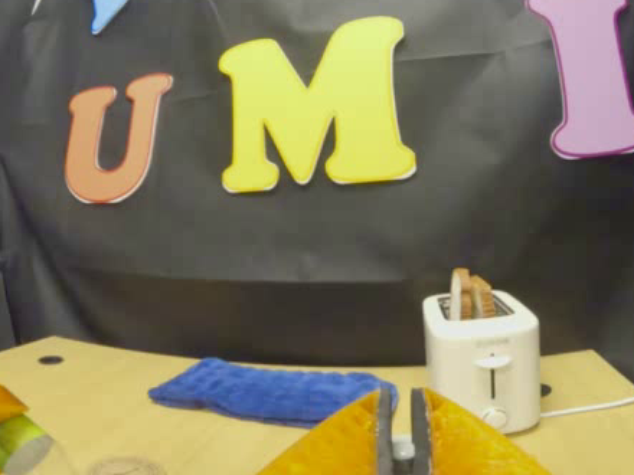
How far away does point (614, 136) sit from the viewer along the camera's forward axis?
0.537 metres

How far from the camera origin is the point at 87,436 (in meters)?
0.537

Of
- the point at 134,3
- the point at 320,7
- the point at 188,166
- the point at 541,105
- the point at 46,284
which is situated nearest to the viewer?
the point at 541,105

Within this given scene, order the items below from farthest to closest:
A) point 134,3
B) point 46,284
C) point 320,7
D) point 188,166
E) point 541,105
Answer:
point 46,284 → point 134,3 → point 188,166 → point 320,7 → point 541,105

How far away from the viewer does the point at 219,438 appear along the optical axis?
55.7 cm

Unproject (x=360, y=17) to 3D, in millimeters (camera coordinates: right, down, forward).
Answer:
(64, -432, 730)

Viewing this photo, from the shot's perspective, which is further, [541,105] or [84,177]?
[84,177]

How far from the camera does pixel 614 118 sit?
535 millimetres

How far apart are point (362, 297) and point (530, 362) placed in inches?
13.12

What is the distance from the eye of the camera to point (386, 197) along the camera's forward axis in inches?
27.96

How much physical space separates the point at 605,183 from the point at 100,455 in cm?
79.8

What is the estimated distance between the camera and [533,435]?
17.65 inches

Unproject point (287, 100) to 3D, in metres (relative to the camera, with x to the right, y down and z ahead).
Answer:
(-0.057, -0.268, 0.781)

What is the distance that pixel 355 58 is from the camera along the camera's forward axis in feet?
2.391

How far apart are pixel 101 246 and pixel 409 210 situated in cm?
66.6

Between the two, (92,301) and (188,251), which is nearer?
(188,251)

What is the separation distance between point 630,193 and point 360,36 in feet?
1.721

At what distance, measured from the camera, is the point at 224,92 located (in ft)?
2.752

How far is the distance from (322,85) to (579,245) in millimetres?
511

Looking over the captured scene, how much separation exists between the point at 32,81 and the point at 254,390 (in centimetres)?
112.0

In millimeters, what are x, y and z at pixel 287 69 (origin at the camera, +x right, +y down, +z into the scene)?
(-61, -334, 782)

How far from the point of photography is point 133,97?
0.932m

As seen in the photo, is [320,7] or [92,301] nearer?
[320,7]
